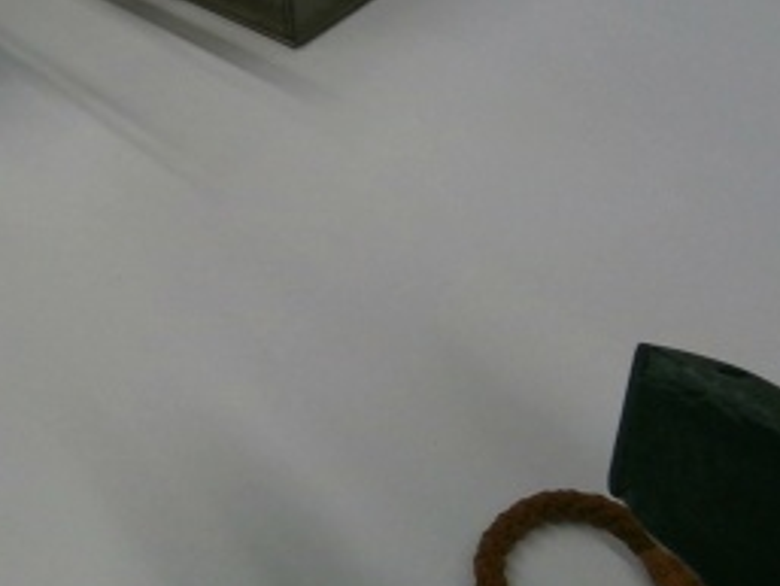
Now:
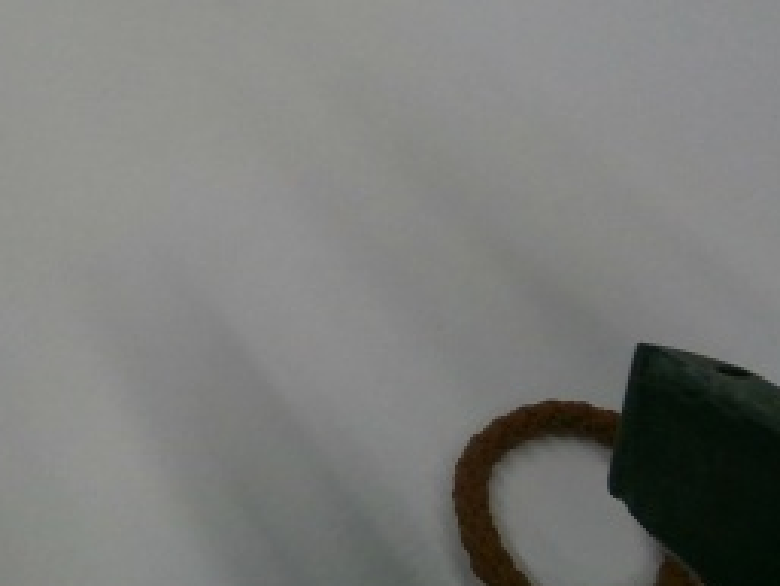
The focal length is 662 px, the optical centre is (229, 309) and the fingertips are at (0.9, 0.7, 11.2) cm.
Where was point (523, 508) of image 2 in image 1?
out of view
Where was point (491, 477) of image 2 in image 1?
[506, 566]
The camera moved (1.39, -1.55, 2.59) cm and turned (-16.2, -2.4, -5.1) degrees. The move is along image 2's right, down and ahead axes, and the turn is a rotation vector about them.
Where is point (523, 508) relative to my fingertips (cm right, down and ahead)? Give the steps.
In image 1: out of view, so can't triangulate
Estimated depth: about 15.0 cm
Right of the camera = (x - centre x) * depth / focal length = (523 - 229) * 15.0 / 662 = 6.7 cm
Down from the camera = (y - centre y) * depth / focal length = (508 - 309) * 15.0 / 662 = 4.5 cm
From the fingertips = (right, down, depth) - fingertips = (6.7, 4.5, 15.0) - (0.9, 0.7, 11.2) = (5.8, 3.8, 3.8) cm
Between the fingers? no
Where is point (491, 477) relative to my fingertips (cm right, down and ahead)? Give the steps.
In image 1: (506, 566)
Lens distortion: small
With the camera's turn undone = (506, 566) rotated by (16.2, 2.4, 5.1) degrees = (504, 393)
Disparity in y = 393 - 477 = -84 px
Pixels from centre = 393 - 309 = 84 px
Depth = (focal length * move down - pixels from centre * move ahead) / disparity = (662 * (-1.55) - 84 * 2.59) / (-84) = (-1026.1 - 217.56) / (-84) = -1243.66 / (-84) = 14.8 cm
Right of the camera = (x - centre x) * depth / focal length = (491 - 229) * 14.8 / 662 = 5.9 cm
Down from the camera = (y - centre y) * depth / focal length = (477 - 309) * 14.8 / 662 = 3.8 cm
From the fingertips = (right, down, depth) - fingertips = (5.9, 3.8, 14.8) - (0.9, 0.7, 11.2) = (5.0, 3.1, 3.6) cm
Between the fingers? no
